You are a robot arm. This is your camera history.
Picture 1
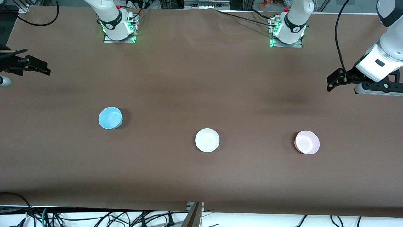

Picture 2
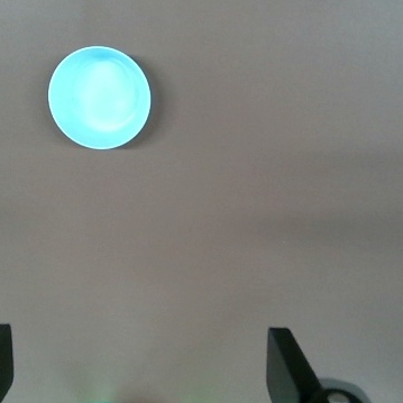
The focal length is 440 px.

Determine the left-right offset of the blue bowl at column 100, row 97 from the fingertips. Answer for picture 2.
3.0 in left.

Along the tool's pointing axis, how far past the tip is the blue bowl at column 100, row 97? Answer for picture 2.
15.9 in.

